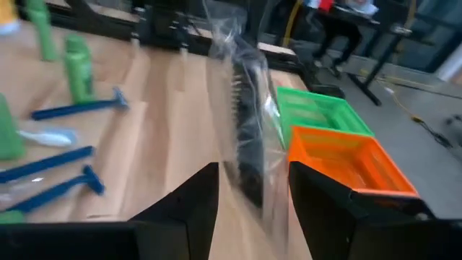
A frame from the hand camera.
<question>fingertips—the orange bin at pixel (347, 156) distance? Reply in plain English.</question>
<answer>Distance from the claw tips to the orange bin at pixel (347, 156) is estimated at 342mm.</answer>
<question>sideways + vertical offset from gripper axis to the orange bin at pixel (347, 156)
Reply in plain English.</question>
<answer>In the end effector's frame, pointing the fingers straight at the orange bin at pixel (347, 156) calls for a shift of 180mm to the right and 127mm down.</answer>
